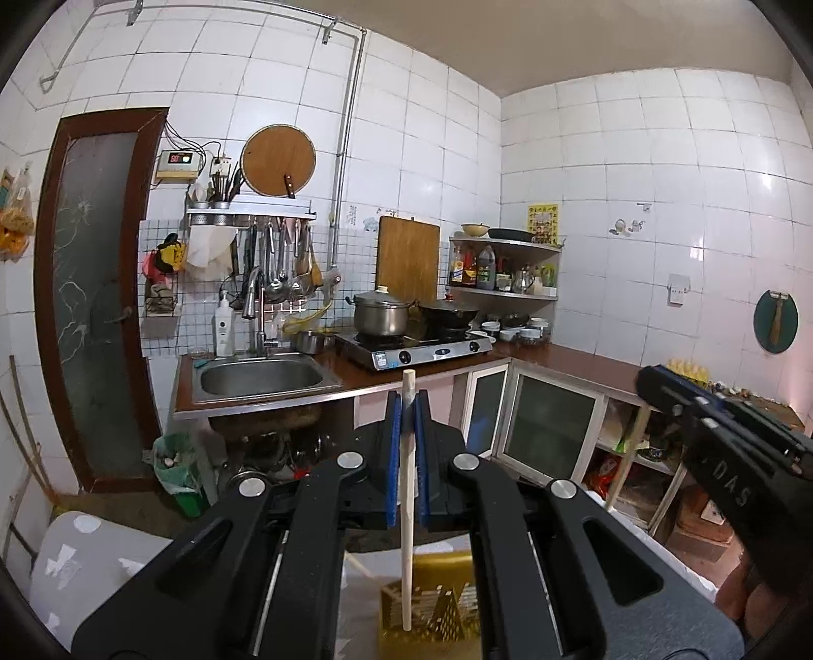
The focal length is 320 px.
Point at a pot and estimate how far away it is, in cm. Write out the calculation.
Pixel: (379, 315)
Opposite edges: (354, 311), (408, 311)
Span in pixels = 408 - 354 = 54 px
Actual span: about 22.9 cm
Distance from the camera = focal length * actual span / span in pixels = 320 * 22.9 / 54 = 135.7 cm
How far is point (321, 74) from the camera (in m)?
1.241
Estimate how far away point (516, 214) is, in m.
2.138
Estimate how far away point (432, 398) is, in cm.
138.1
